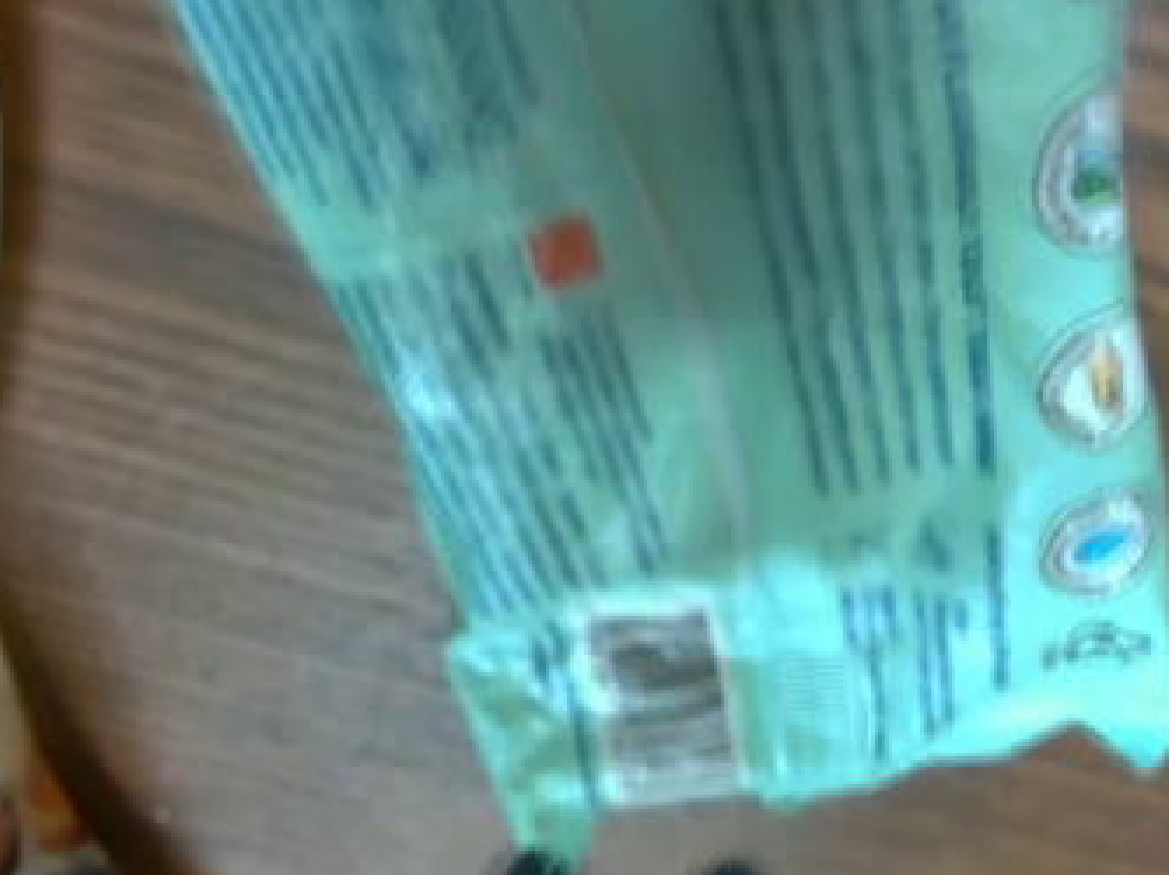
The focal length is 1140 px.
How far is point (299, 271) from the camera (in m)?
0.122
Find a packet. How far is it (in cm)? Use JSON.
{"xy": [680, 117], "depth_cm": 8.5}
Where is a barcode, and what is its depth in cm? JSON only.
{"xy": [670, 757], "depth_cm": 12.5}
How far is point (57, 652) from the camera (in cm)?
14.7
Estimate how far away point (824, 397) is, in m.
0.097
